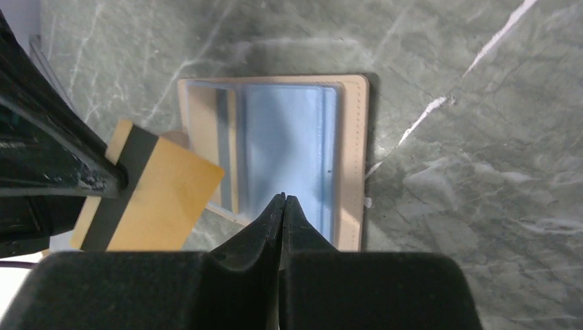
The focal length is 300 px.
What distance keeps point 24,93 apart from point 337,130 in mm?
138

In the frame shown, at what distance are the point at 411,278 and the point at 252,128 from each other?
0.524ft

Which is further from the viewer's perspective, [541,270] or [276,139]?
[276,139]

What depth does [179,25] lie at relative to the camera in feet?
0.74

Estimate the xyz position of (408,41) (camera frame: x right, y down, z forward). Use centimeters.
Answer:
(4.8, -5.2, 12.7)

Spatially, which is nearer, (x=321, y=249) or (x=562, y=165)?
(x=321, y=249)

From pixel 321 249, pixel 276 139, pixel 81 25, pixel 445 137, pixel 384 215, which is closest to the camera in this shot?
pixel 321 249

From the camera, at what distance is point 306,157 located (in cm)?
16.1

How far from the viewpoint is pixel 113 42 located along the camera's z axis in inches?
11.95

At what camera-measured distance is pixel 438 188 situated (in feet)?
0.43

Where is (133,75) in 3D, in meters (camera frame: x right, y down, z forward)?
(-0.161, -0.086, 0.291)

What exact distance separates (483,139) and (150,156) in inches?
5.89

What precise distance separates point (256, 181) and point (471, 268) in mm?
125

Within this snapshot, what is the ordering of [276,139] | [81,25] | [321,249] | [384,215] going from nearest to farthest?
[321,249] < [384,215] < [276,139] < [81,25]

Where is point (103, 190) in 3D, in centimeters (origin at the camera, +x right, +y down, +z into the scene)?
(-9.4, 1.3, 14.3)

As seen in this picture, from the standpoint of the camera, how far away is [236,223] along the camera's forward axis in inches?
9.09

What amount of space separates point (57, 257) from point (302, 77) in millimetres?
141

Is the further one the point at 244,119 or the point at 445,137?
the point at 244,119

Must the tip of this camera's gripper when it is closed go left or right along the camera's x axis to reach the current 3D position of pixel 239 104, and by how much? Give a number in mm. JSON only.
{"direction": "left", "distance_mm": 30}

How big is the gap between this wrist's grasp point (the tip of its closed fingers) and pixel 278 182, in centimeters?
3.1

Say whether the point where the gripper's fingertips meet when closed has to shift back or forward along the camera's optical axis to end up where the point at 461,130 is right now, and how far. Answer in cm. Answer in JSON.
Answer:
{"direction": "back", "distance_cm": 2.8}

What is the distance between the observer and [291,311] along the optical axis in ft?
0.10

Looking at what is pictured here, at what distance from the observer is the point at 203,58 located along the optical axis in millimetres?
216

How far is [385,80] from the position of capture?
137 millimetres

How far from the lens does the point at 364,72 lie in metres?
0.14

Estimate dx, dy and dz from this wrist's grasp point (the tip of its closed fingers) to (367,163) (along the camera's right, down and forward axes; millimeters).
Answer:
(41, -18, 2)

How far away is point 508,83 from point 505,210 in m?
0.05
